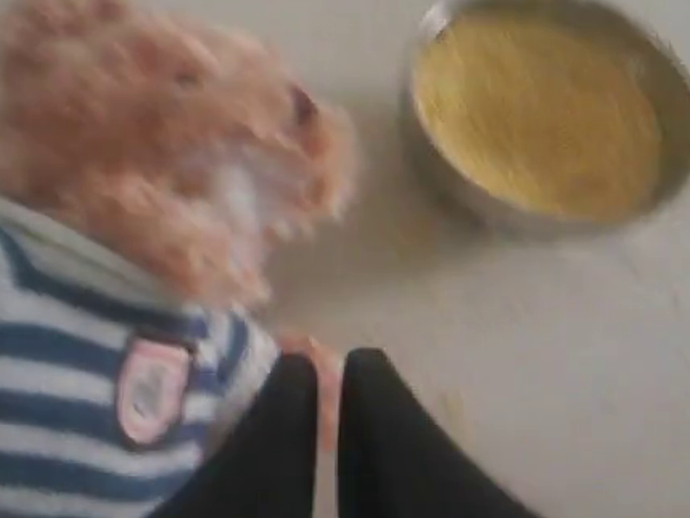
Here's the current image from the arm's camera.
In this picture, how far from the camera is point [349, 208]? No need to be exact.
380 millimetres
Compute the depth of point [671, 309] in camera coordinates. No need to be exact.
390 millimetres
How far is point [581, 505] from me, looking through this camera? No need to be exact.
341 millimetres
